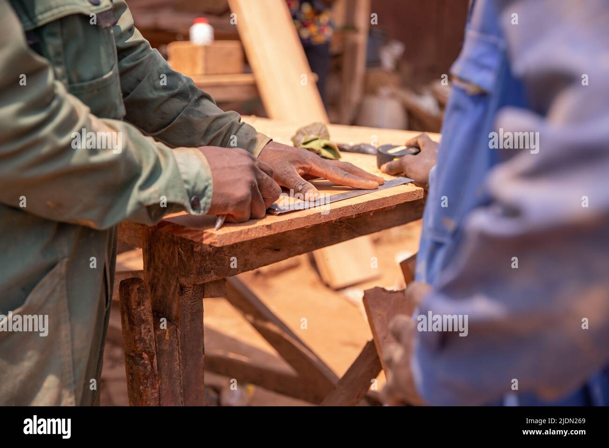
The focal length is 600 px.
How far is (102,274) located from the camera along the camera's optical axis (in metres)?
1.40

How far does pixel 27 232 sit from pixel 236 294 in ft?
6.46

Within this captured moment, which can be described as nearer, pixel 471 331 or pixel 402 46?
pixel 471 331

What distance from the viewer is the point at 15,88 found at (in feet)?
3.59

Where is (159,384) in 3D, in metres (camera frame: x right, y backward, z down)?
(-0.41, -1.71, 0.46)

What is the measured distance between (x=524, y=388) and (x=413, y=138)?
147cm

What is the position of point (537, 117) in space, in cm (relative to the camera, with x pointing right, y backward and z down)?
(34, -88, -16)

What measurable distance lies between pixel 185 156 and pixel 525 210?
79 centimetres

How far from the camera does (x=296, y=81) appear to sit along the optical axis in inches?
181

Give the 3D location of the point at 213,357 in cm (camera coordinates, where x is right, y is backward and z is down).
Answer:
(-46, -299, 67)

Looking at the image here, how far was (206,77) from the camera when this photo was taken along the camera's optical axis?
13.4ft

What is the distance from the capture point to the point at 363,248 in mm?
4805

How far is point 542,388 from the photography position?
877mm

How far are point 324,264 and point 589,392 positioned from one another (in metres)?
3.70

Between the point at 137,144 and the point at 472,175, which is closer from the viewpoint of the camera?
the point at 472,175

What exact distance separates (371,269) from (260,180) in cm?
344

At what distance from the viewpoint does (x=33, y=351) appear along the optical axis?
127cm

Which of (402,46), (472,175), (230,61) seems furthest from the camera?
(402,46)

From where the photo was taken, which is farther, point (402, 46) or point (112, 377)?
point (402, 46)

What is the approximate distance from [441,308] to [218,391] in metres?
2.58

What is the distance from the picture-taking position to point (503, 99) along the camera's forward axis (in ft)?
3.30

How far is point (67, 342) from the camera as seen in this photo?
129 cm

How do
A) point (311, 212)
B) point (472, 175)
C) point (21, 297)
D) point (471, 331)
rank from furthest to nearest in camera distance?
1. point (311, 212)
2. point (21, 297)
3. point (472, 175)
4. point (471, 331)
